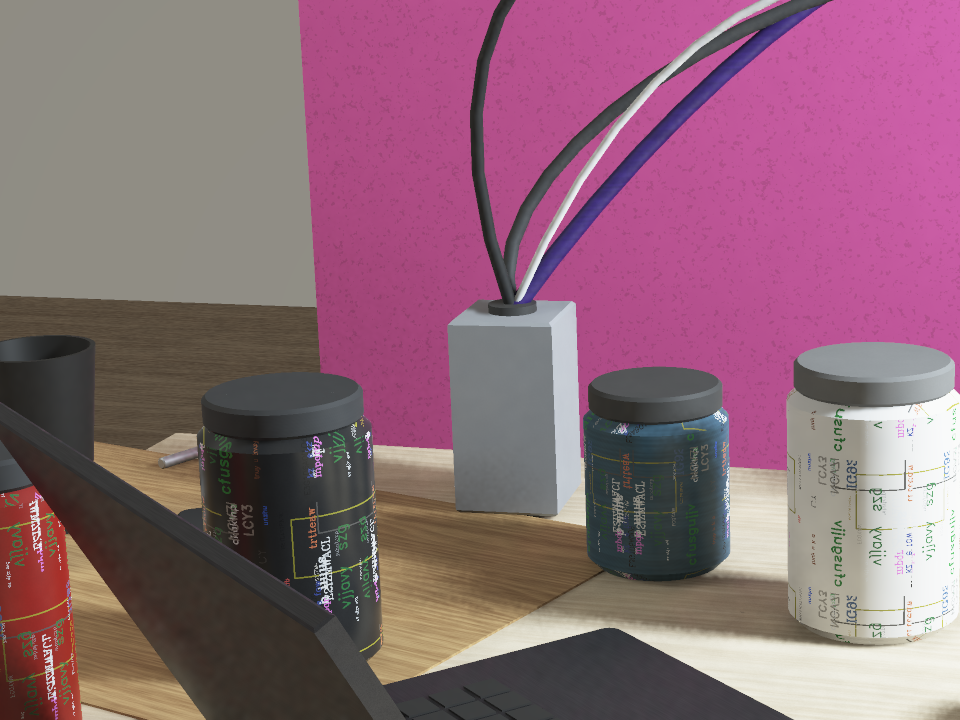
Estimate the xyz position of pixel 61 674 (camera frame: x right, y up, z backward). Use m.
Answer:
(-0.191, -0.143, -0.947)

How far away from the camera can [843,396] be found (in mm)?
1015

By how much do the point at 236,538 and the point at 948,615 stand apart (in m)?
0.359

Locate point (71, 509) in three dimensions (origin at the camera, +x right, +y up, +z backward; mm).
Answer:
(-164, -60, -835)

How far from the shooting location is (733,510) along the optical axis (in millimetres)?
1263

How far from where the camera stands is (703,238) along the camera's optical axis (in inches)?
63.34

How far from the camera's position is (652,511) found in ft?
3.696

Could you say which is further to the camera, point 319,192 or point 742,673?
point 319,192

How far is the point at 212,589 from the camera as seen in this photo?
2.250 ft

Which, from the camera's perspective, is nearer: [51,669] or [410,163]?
[51,669]

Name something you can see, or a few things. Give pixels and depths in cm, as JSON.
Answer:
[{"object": "jar", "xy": [297, 489], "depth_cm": 99.1}]

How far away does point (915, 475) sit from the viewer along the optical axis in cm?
101.6

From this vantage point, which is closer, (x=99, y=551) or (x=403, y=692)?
(x=99, y=551)

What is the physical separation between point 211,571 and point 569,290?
1013 mm

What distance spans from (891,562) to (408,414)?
75.6cm

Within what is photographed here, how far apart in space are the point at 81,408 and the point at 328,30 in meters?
0.528

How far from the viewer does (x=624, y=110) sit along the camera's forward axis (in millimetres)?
1269

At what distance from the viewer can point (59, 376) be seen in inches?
48.66
